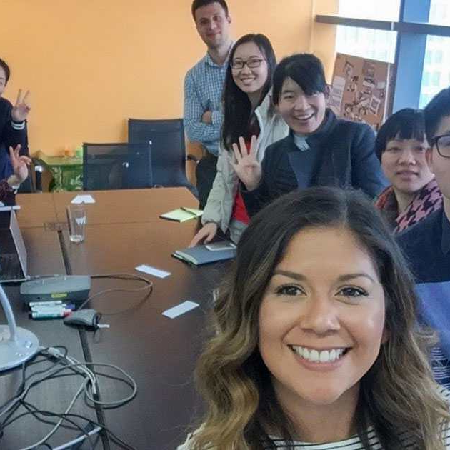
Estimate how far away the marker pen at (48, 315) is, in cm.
215.8
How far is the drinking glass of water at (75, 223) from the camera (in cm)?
300.4
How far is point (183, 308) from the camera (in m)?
2.233
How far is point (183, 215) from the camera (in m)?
3.379
